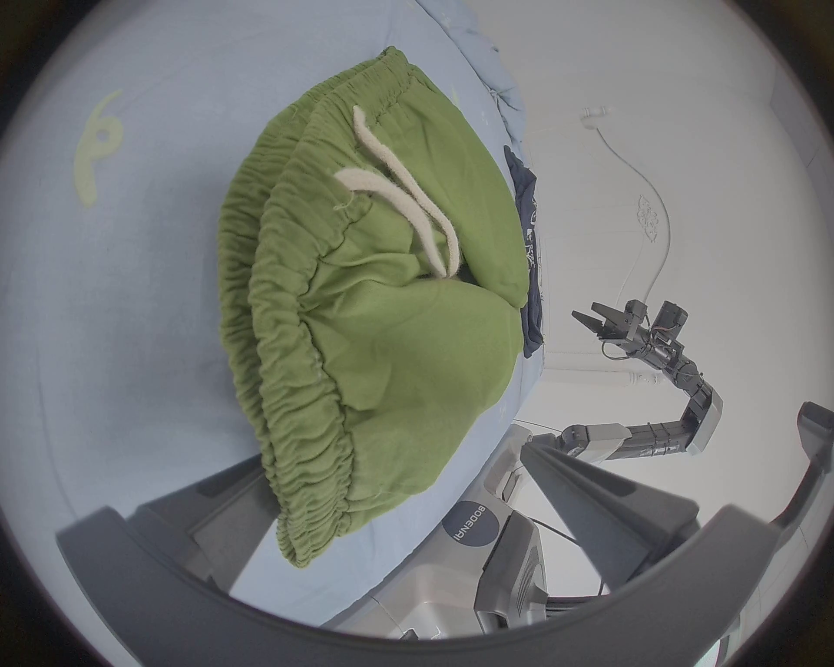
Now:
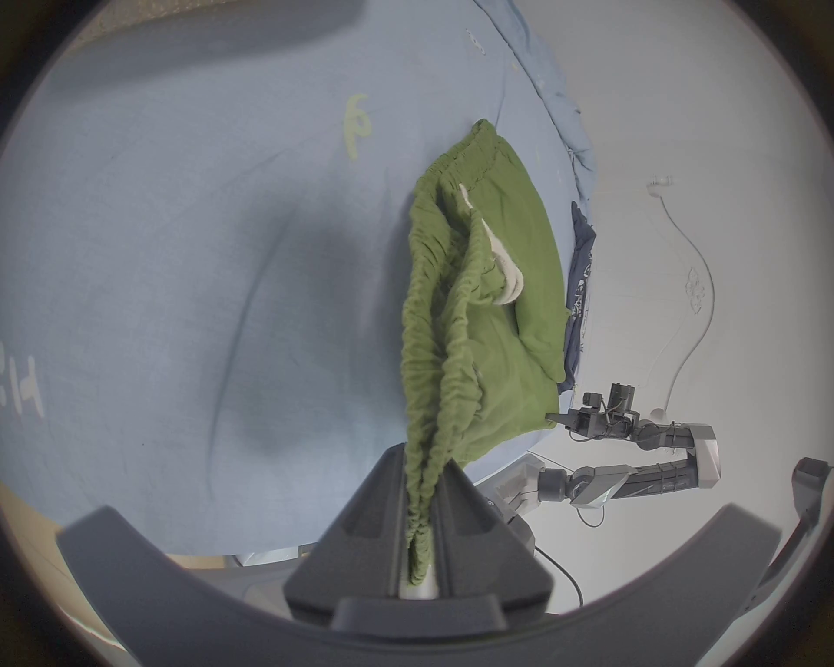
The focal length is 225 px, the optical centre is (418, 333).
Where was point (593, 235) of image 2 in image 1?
[533, 178]
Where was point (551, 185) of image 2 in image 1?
[476, 129]
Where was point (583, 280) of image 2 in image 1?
[530, 229]
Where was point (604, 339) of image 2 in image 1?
[562, 283]
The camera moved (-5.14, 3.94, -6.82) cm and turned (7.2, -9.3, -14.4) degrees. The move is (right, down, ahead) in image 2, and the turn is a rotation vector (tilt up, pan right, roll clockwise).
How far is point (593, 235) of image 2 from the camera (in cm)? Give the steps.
In image 1: (533, 178)
Lens distortion: too large to triangulate
Depth by eye ≈ 59.7 cm
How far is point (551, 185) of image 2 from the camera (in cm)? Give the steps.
In image 1: (476, 129)
Lens distortion: too large to triangulate
Depth by eye ≈ 40.1 cm
